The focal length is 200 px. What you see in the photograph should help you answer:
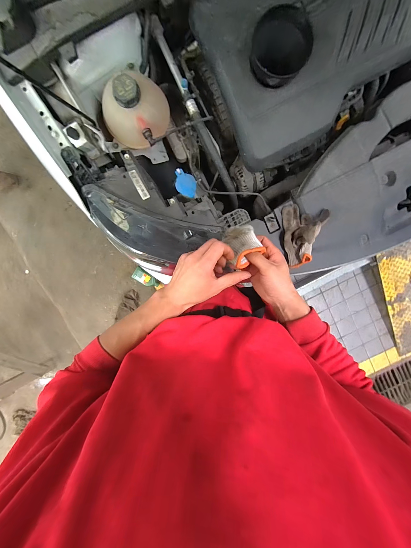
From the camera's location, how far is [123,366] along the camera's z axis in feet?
0.93

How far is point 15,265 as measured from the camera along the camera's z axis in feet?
5.46

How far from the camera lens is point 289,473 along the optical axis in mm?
157

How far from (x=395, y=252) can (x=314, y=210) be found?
1440mm

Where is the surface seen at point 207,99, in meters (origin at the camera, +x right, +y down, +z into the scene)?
(0.006, -0.508, 0.581)

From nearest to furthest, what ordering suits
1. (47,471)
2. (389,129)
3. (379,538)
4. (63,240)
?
1. (379,538)
2. (47,471)
3. (389,129)
4. (63,240)

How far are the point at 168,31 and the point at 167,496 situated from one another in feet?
4.01

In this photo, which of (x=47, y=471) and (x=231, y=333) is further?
(x=231, y=333)

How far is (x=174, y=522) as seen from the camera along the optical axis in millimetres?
136

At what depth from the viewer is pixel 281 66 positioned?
0.49m

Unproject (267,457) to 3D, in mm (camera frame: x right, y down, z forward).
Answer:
(51, 152, 165)

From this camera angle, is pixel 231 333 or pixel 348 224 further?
pixel 348 224

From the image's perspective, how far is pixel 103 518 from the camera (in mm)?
142

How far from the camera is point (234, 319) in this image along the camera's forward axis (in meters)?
0.36

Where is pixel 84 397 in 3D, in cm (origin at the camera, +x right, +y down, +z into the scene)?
(-17.4, 17.8, 28.7)

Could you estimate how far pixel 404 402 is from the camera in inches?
75.29

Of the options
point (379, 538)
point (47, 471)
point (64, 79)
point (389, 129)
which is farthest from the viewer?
point (389, 129)

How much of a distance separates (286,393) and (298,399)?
1.3 centimetres

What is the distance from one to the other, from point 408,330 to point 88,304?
2.71 m

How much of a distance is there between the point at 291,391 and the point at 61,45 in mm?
752

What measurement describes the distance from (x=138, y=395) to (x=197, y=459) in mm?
95

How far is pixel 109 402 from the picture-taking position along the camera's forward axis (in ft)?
0.74

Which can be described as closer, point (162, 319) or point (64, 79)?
point (162, 319)
